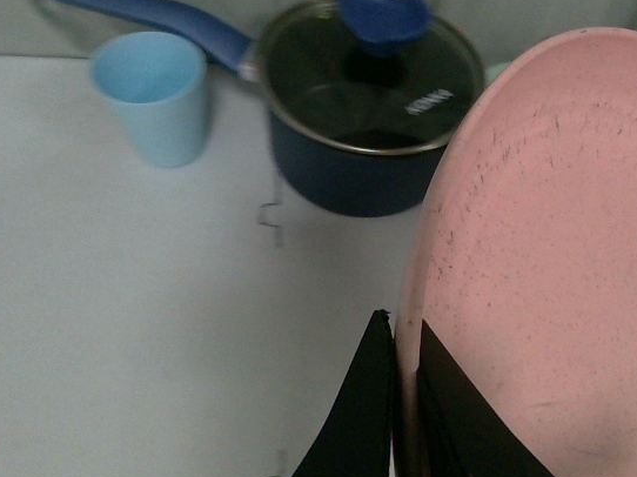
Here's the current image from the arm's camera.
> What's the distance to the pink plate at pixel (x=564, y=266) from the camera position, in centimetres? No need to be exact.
14 cm
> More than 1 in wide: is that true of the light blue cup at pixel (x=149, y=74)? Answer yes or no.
yes
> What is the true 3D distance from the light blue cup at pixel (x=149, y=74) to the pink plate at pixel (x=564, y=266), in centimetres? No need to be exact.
33 cm
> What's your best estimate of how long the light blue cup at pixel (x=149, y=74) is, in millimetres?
101 mm
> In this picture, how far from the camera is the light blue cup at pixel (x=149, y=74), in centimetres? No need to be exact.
36 cm
